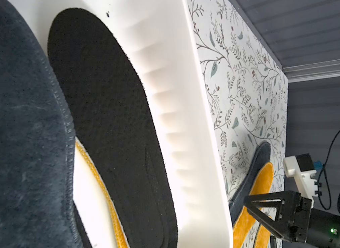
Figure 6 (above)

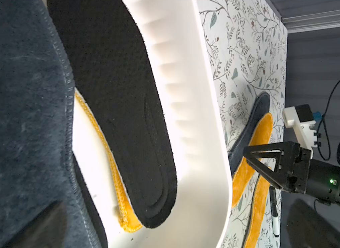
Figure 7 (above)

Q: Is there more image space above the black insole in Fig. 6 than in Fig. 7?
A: yes
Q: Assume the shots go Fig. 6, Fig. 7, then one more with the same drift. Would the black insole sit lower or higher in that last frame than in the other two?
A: higher
